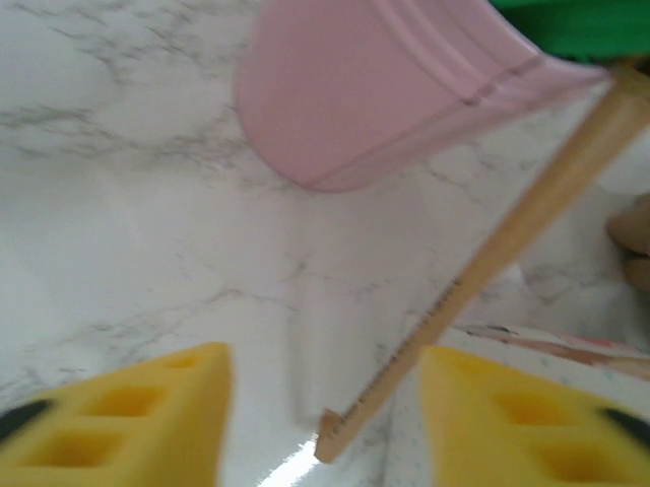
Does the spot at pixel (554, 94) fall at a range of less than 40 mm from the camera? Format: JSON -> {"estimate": false}
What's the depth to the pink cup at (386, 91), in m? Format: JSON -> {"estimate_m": 0.11}
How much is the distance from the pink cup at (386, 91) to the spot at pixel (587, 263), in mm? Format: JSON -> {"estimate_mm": 271}
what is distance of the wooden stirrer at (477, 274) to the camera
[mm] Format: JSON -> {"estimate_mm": 107}
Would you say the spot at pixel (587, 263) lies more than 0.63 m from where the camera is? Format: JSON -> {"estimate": false}
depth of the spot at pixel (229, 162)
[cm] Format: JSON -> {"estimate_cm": 21}
